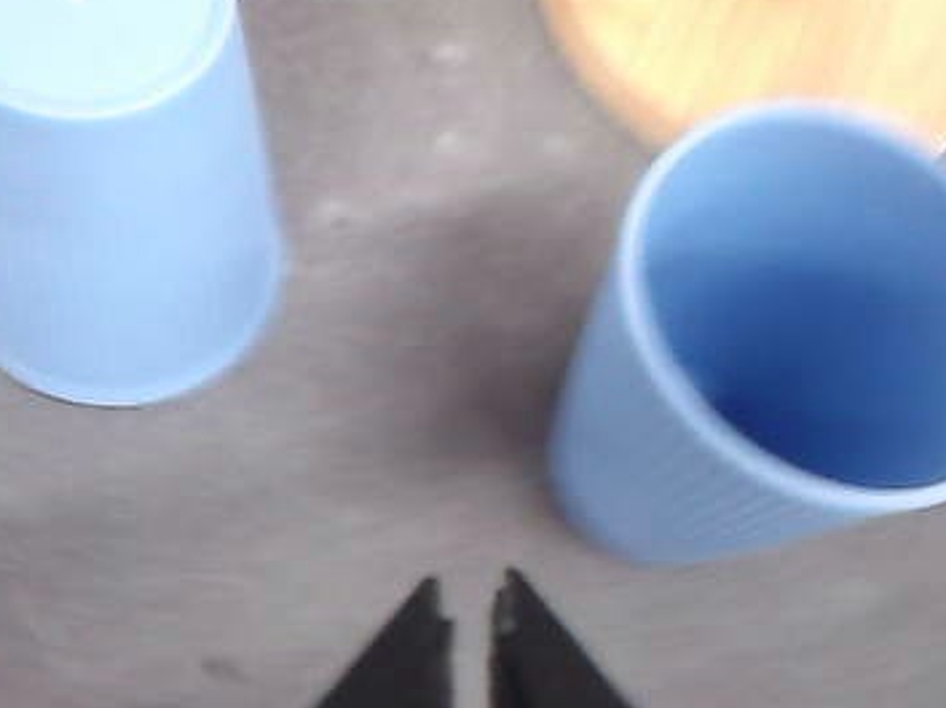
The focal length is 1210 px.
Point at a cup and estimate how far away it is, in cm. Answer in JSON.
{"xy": [821, 344], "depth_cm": 29.5}
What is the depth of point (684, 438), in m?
0.219
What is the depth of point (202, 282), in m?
0.278
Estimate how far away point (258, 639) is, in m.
0.289
